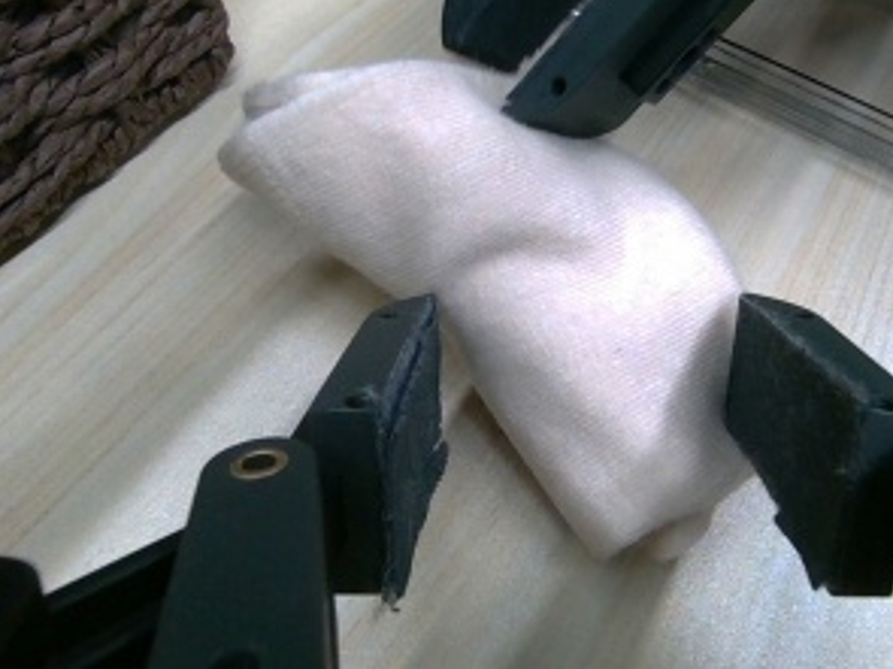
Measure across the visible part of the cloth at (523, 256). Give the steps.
Physical size ~ 7.7 cm
Opposite edges: (345, 71), (739, 481)
Apparent size = sqrt((739 - 345)**2 + (481 - 71)**2) = 569 px
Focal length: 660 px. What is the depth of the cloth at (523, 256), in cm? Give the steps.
Depth = focal length * physical size / apparent size = 660 * 7.7 / 569 = 8.9 cm
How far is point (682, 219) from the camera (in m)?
0.100
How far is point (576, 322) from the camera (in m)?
0.090
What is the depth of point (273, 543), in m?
0.053
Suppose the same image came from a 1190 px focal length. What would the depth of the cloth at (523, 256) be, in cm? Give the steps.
Depth = focal length * physical size / apparent size = 1190 * 7.7 / 569 = 16.1 cm
